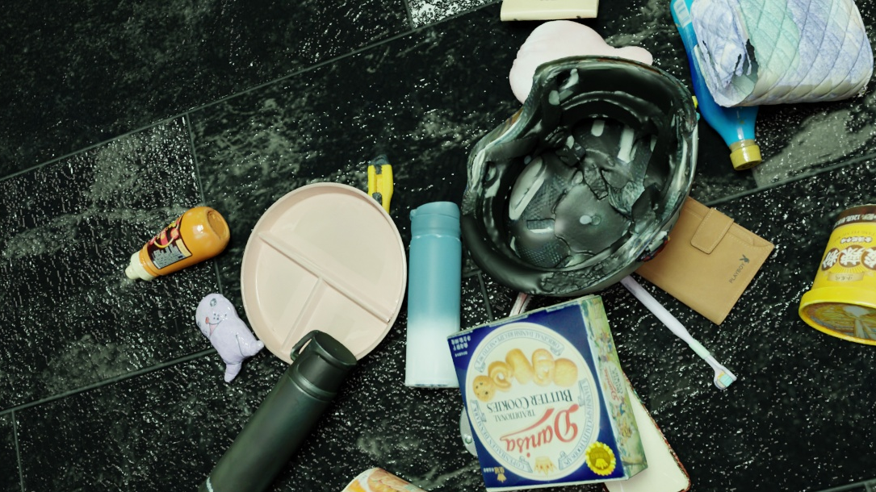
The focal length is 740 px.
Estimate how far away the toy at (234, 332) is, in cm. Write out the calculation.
Edge pixels: (206, 295), (253, 355)
True size parallel to the image plane ≈ 9.8 cm
Size in the image = √((253 − 206)² + (355 − 295)²) = 76 px
Distance from the camera = focal length × true size ÷ size in the image = 740 × 9.8 ÷ 76 = 95.4 cm
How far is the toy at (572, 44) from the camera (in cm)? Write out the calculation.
Edge pixels: (513, 93), (650, 52)
True size parallel to the image plane ≈ 17.0 cm
Size in the image = √((650 − 513)² + (93 − 52)²) = 143 px
Distance from the camera = focal length × true size ÷ size in the image = 740 × 17.0 ÷ 143 = 88.0 cm
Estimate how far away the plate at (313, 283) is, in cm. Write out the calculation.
Edge pixels: (356, 188), (356, 358)
True size parallel to the image plane ≈ 20.9 cm
Size in the image = 358 − 188 = 170 px
Distance from the camera = focal length × true size ÷ size in the image = 740 × 20.9 ÷ 170 = 91.0 cm
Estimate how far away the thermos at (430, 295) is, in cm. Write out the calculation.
Edge pixels: (437, 201), (431, 387)
True size parallel to the image plane ≈ 21.9 cm
Size in the image = √((437 − 431)² + (387 − 201)²) = 186 px
Distance from the camera = focal length × true size ÷ size in the image = 740 × 21.9 ÷ 186 = 87.1 cm
